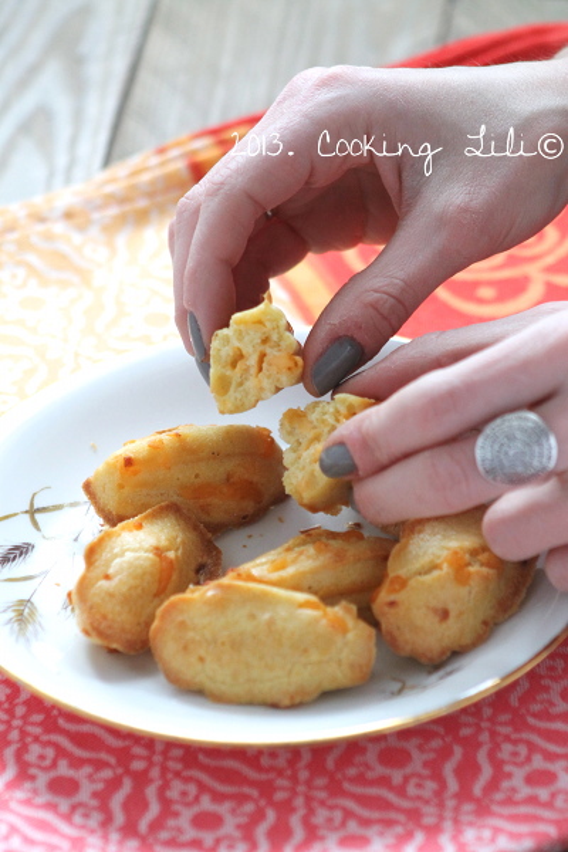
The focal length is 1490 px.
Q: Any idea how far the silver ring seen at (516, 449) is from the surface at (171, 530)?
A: approx. 109 millimetres
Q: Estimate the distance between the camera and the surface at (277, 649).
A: approx. 397 millimetres
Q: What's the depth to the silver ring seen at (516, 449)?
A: approx. 395 millimetres
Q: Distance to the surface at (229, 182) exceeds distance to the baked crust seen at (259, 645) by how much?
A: approx. 86 millimetres
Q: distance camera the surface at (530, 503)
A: approx. 408 millimetres
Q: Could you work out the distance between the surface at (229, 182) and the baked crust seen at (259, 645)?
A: approx. 163 millimetres
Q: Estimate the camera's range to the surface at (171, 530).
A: approx. 442 millimetres
